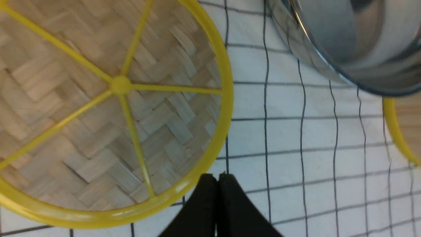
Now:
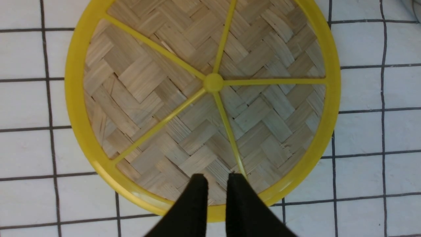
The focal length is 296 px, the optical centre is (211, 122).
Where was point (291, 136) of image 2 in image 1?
[192, 139]
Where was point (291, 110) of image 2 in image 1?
[192, 115]
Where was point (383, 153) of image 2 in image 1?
[265, 154]
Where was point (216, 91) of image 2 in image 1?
[123, 93]
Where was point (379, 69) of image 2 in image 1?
[262, 86]
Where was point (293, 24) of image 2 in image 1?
[195, 39]
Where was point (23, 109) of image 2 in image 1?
out of view
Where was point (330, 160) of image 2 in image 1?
[224, 160]
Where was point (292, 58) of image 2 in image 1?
[195, 70]
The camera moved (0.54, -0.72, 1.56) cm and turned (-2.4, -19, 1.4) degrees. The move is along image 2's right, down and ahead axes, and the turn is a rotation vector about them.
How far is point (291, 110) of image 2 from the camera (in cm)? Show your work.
Match in image 1: (192, 115)
Lens distortion: small
Corrected for the turn = (192, 115) rotated by (2.4, 19, -1.4) degrees = (292, 101)
Disparity in y = 101 - 110 = -9 px, too small to triangulate
Depth by eye ~ 23.0 cm
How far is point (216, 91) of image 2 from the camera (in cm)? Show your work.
Match in image 1: (123, 93)
Lens distortion: small
Corrected for the turn = (123, 93) rotated by (2.4, 19, -1.4) degrees = (223, 83)
Disparity in y = 83 - 91 = -8 px, too small to triangulate
Depth by eye ~ 20.9 cm
